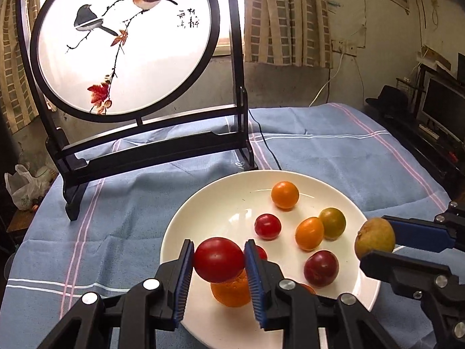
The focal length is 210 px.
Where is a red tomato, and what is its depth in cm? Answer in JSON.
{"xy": [218, 258], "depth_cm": 10.9}
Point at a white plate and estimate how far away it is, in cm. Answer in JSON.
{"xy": [225, 208], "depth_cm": 28.1}
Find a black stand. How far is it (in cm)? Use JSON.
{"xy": [77, 172], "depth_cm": 33.1}
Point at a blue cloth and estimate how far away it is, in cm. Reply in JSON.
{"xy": [105, 252], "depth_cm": 24.3}
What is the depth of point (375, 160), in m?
0.346
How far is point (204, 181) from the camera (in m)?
0.351
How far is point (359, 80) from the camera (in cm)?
86.4
